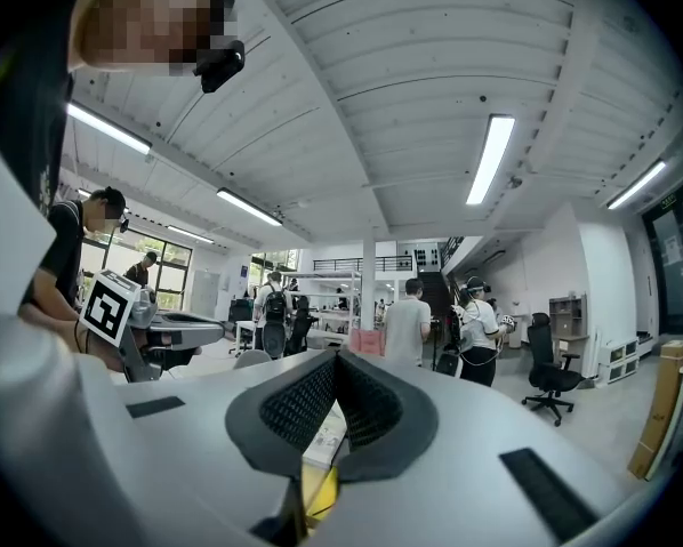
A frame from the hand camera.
How far off is the spot at (x=444, y=215) from whoever took this picture? (in m) Answer in a sentence. The camera is separated from the spot at (x=444, y=215) by 2.84 metres.
From where the camera is, is the spot at (x=436, y=298) the more distant one compared to the spot at (x=283, y=178)? (Y/N) Y
Is the spot at (x=434, y=224) in excess of 2 metres from the lens? (Y/N) Y
